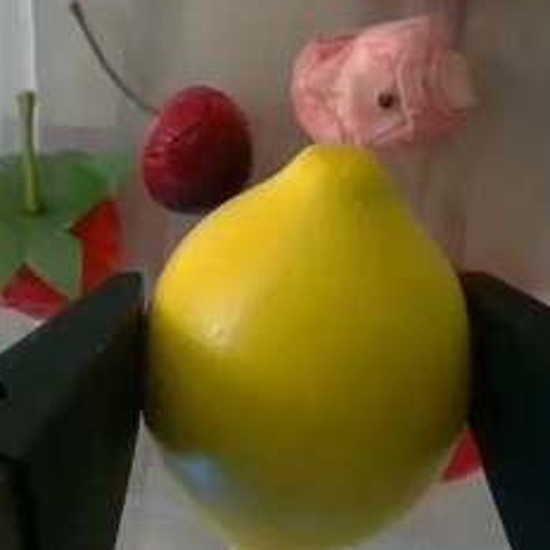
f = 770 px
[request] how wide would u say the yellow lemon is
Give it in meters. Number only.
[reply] 0.043
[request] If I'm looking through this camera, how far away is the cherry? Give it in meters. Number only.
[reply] 0.141
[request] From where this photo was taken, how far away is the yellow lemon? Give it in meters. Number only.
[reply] 0.085
